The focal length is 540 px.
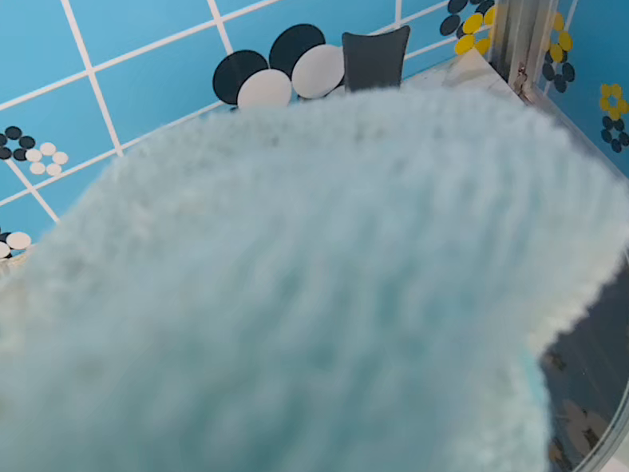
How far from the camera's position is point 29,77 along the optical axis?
1.372ft

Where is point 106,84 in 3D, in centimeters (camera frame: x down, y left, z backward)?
(-12.7, 18.6, -45.4)

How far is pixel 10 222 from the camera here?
1.689 feet

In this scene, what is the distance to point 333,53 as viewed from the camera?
537 millimetres

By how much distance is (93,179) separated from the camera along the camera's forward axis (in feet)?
1.70

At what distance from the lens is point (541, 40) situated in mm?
580

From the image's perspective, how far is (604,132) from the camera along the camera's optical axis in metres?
0.56

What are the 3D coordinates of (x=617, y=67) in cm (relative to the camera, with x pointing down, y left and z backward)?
(-13.1, -24.5, -51.2)

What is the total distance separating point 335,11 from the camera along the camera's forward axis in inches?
19.86

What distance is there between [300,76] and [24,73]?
259 mm

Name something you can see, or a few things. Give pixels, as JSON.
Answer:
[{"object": "mint-green cloth", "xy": [241, 403]}]

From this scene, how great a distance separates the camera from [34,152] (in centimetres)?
47.0

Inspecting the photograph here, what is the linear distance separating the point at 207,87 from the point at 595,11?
0.34 meters
